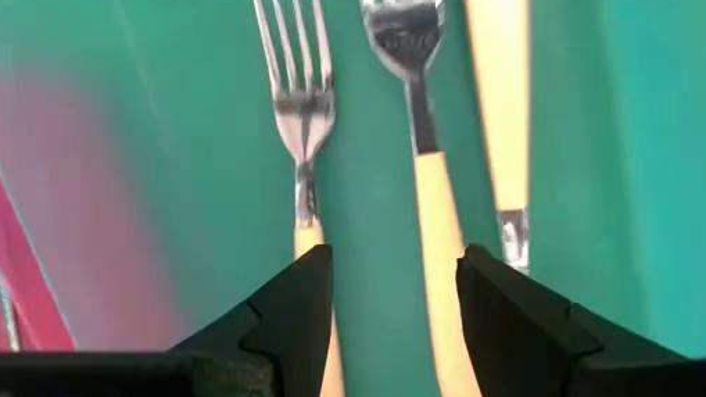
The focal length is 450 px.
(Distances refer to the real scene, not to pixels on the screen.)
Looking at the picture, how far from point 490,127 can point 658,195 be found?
6.3 cm

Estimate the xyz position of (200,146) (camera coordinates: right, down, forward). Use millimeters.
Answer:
(-61, -21, 180)

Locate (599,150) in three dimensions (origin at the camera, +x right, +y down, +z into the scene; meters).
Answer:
(0.083, -0.016, 0.151)

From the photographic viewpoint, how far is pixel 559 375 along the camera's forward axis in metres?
0.063

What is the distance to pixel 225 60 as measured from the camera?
16.9 cm

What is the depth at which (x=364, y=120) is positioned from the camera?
164 millimetres

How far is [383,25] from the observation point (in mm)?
148

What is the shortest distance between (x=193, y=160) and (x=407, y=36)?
96 millimetres

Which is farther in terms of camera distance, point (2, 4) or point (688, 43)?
point (2, 4)

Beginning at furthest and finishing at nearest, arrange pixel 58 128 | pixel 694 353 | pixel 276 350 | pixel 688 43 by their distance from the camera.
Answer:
pixel 58 128 > pixel 694 353 > pixel 688 43 > pixel 276 350

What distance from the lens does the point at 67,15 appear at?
0.177 meters

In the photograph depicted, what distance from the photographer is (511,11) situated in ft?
0.447

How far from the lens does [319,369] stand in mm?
90

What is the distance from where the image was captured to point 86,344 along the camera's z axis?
0.716 feet

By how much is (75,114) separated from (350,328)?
0.477ft

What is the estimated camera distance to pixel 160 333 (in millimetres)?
207

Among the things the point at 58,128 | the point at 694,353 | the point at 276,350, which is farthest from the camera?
the point at 58,128

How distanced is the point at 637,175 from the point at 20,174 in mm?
251

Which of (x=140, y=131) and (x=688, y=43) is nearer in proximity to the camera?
(x=688, y=43)

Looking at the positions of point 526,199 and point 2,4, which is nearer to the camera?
point 526,199

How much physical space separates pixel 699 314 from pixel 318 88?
15.7 centimetres

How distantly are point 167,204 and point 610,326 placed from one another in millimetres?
168

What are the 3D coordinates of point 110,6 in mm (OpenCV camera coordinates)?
(-95, -75, 172)
